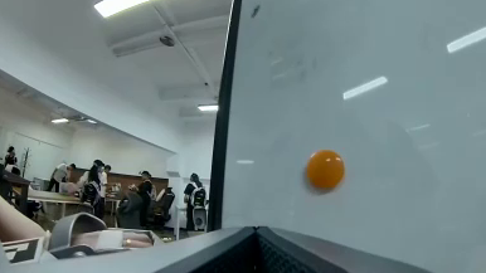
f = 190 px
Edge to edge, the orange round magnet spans 3.2 cm.
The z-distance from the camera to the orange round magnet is 15.1 cm.
